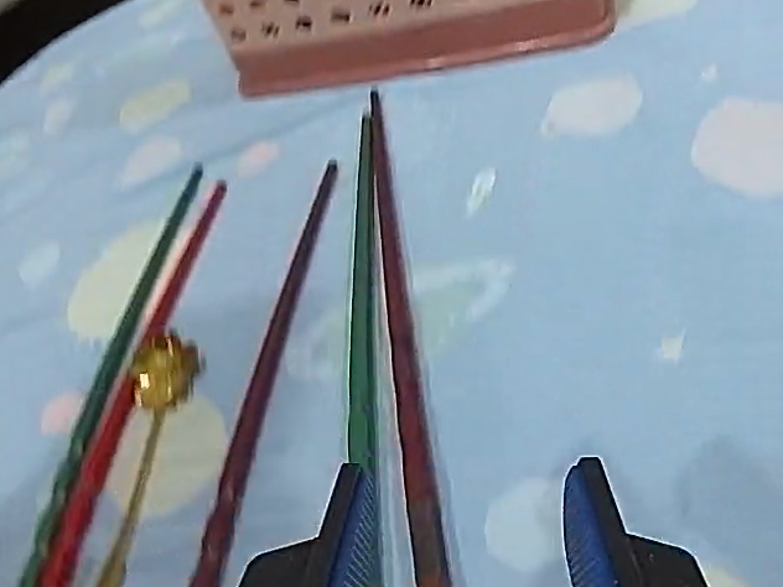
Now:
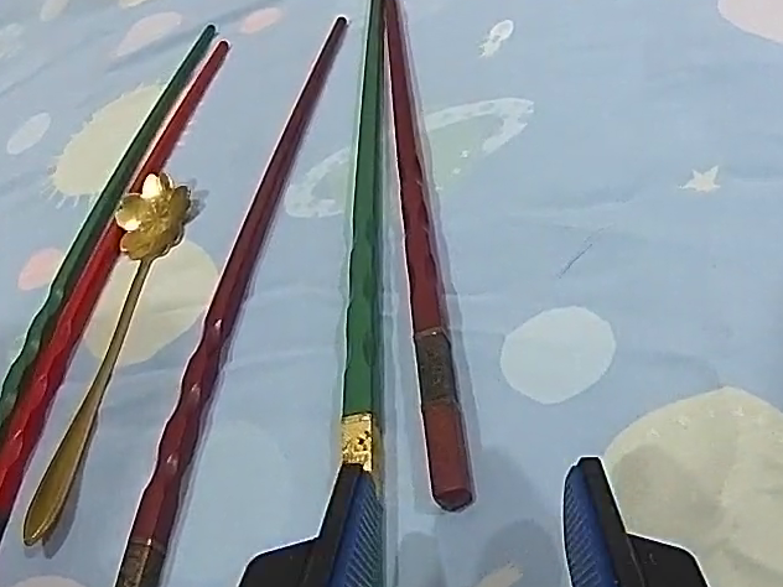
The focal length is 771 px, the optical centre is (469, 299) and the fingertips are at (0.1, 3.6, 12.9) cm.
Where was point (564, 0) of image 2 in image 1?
[544, 147]
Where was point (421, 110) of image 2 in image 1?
[410, 271]
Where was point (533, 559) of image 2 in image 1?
out of view
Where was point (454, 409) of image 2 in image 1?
[443, 573]
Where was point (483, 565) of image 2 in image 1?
out of view
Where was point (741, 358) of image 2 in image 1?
[702, 528]
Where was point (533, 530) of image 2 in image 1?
out of view
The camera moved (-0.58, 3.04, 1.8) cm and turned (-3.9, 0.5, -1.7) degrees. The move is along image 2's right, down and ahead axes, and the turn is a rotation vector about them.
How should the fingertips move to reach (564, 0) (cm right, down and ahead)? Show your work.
Same point in image 1: (544, 147)
Lens distortion: too large to triangulate
Depth ≈ 24.8 cm
Right of the camera ≈ 3.2 cm
Down from the camera ≈ -10.2 cm
From the fingertips = (right, down, depth) - fingertips = (3.2, -10.2, 24.8) - (0.1, 3.6, 12.9) = (3.1, -13.8, 11.9) cm
Between the fingers? no
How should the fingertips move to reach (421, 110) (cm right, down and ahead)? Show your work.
Same point in image 1: (410, 271)
Lens distortion: small
Corrected for the turn = (410, 271) rotated by (3.9, -0.5, 1.7) degrees = (405, 216)
Disparity in y = 216 - 110 = 106 px
Pixels from centre = 216 - 299 = -83 px
Depth = (focal length · move down - pixels from centre · move ahead) / disparity = (771 · 3.04 - (-83) · 1.8) / 106 = (2343.84 - (-149.4)) / 106 = 2493.24 / 106 = 23.5 cm
Right of the camera = (x - centre x) · depth / focal length = (421 - 469) · 23.5 / 771 = -1.5 cm
Down from the camera = (y - centre y) · depth / focal length = (110 - 299) · 23.5 / 771 = -5.8 cm
From the fingertips = (right, down, depth) - fingertips = (-1.5, -5.8, 23.5) - (0.1, 3.6, 12.9) = (-1.6, -9.4, 10.6) cm
Between the fingers? no
